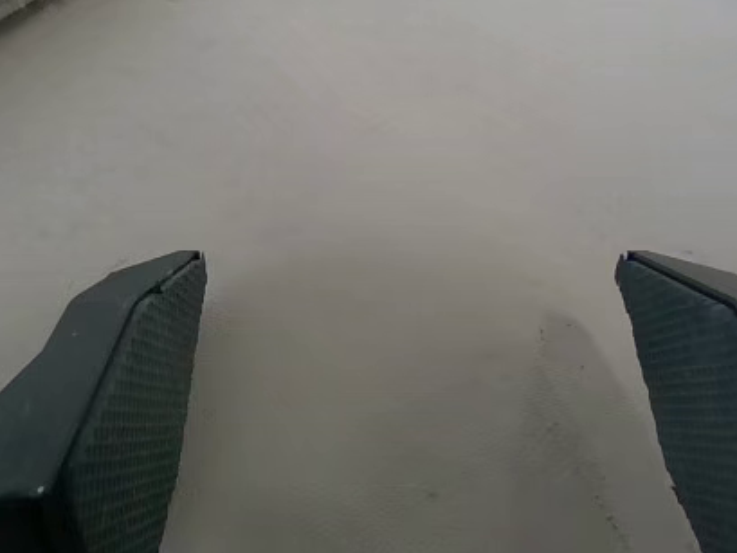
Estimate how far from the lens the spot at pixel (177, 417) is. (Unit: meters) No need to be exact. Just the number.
0.09
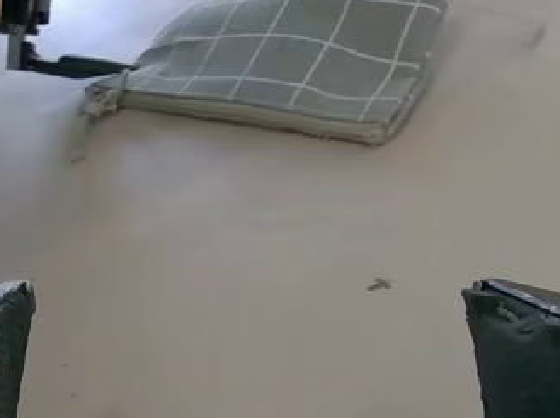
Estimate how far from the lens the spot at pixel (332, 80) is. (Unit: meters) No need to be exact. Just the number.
0.38
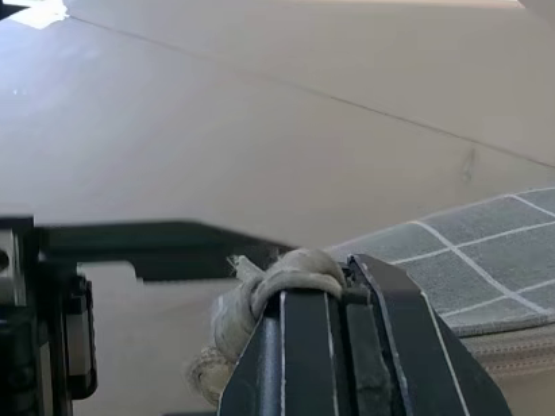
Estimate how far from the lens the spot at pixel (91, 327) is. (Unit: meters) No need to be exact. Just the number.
0.15
